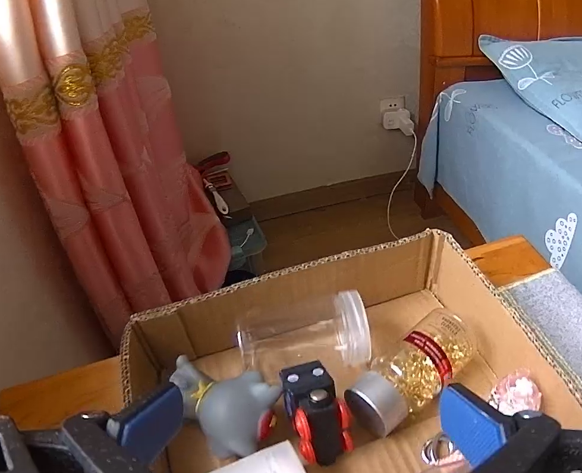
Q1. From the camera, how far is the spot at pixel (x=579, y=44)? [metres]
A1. approximately 0.991 metres

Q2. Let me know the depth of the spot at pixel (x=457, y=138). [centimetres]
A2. approximately 100.6 centimetres

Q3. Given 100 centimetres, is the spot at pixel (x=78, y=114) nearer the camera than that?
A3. yes

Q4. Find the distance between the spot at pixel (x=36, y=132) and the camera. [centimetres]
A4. approximately 42.8 centimetres

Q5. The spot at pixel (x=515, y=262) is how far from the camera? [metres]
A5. approximately 0.376 metres

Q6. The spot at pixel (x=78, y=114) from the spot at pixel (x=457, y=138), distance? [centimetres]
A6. approximately 85.5 centimetres

